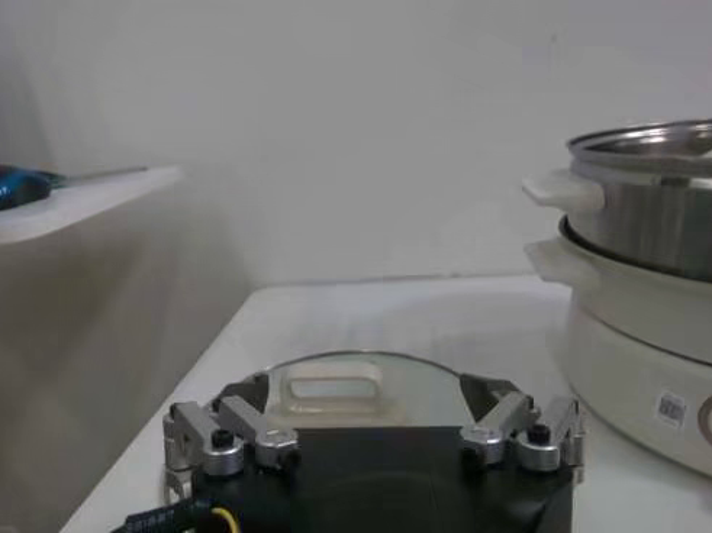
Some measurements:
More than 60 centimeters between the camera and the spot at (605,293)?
no
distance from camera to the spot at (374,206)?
0.711 meters
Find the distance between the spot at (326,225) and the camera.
0.725 meters
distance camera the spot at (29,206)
0.417 meters
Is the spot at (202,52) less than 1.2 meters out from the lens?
yes
